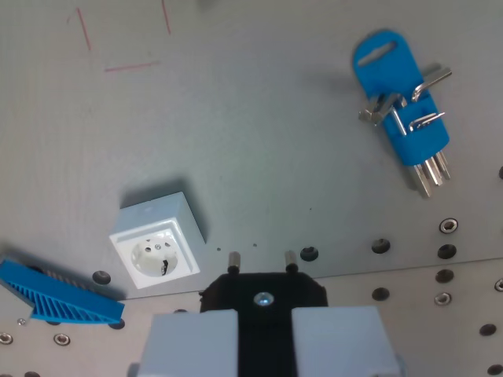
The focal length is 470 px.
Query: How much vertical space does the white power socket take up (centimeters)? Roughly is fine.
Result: 5
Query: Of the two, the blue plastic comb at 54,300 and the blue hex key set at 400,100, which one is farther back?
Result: blue plastic comb
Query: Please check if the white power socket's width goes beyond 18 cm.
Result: no
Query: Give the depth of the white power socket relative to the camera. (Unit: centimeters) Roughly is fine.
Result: 42
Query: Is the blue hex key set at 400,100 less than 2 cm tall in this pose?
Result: no
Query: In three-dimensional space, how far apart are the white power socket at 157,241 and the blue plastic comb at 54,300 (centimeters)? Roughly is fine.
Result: 13
